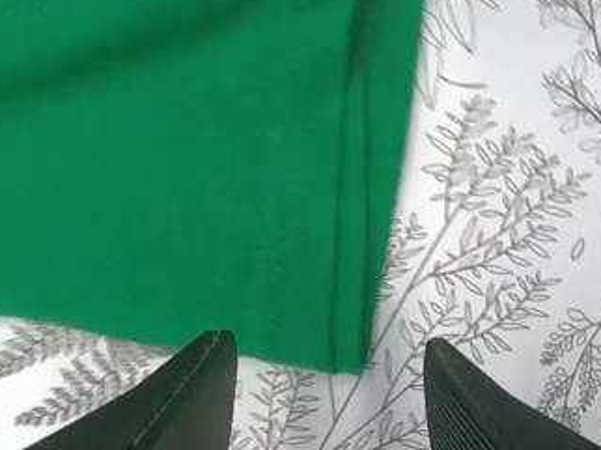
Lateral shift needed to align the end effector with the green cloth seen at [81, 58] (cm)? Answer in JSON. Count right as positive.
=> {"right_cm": -6.6}
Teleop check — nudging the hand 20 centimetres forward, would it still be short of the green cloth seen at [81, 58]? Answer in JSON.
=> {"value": false}
